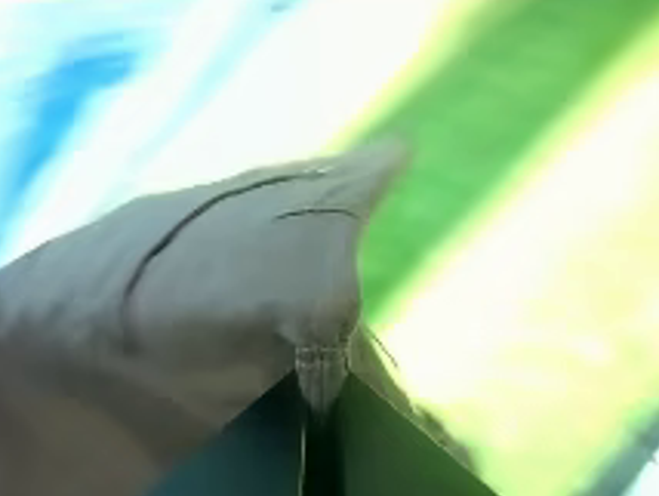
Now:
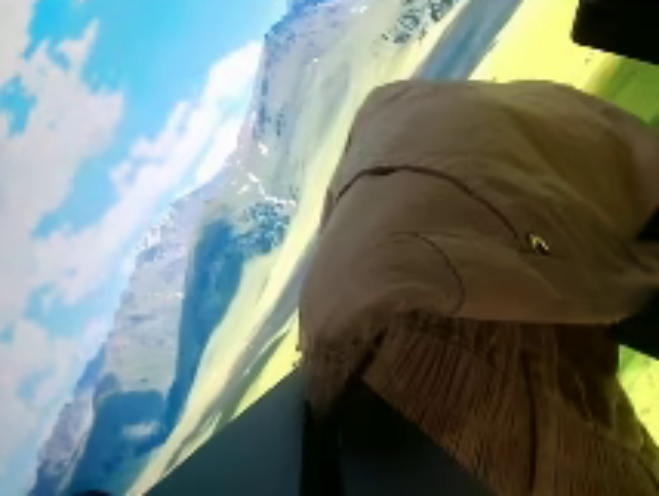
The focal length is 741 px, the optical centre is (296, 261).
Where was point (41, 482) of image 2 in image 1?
out of view
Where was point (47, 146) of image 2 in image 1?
out of view
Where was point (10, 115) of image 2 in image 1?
out of view
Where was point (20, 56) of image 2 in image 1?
out of view
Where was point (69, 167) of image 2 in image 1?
out of view
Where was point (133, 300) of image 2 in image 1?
out of view
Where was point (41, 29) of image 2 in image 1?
out of view
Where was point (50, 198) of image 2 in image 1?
out of view
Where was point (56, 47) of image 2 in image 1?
out of view
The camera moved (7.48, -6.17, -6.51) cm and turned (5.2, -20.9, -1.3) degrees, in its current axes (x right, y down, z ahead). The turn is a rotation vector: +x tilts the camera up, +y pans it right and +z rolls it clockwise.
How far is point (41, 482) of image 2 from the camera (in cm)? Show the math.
Match in image 1: out of view, so can't triangulate
Estimated depth ~ 73.5 cm
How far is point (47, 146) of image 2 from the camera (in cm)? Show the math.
Match in image 1: out of view, so can't triangulate
Estimated depth ~ 77.4 cm
